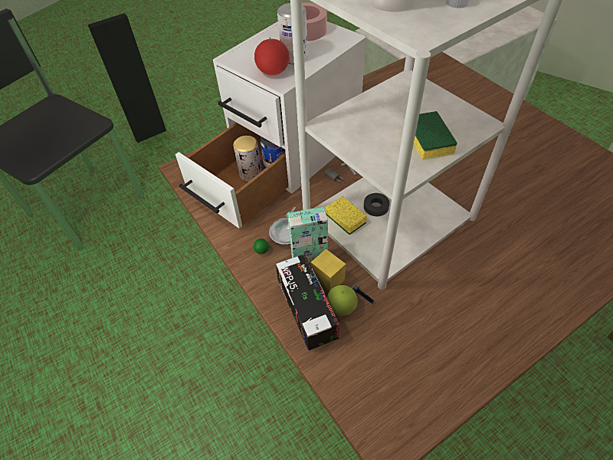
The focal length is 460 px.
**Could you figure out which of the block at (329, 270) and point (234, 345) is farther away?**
point (234, 345)

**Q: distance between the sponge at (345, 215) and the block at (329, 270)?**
19.7 centimeters

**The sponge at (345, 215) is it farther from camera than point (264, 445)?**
no

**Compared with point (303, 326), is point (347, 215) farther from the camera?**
yes

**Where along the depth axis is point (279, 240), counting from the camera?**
119.6 centimeters

